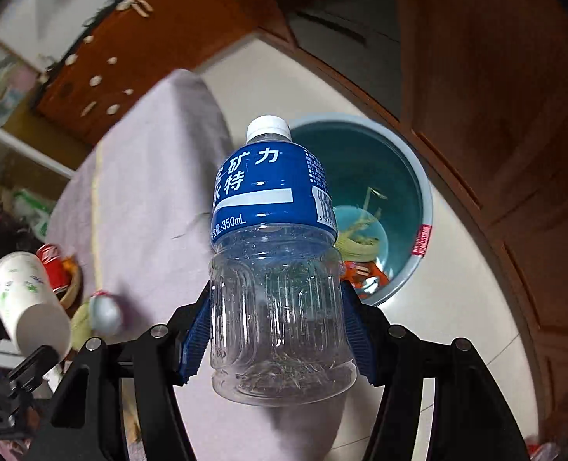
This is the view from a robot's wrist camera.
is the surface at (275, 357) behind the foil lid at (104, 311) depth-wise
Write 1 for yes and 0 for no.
0
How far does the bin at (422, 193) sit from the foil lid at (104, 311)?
0.368 m
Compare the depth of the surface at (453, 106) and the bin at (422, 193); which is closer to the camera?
The bin at (422, 193)
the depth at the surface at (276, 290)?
0.087 m
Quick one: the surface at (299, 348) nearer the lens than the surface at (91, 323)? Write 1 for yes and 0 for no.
1
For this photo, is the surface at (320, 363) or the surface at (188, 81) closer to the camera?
The surface at (320, 363)
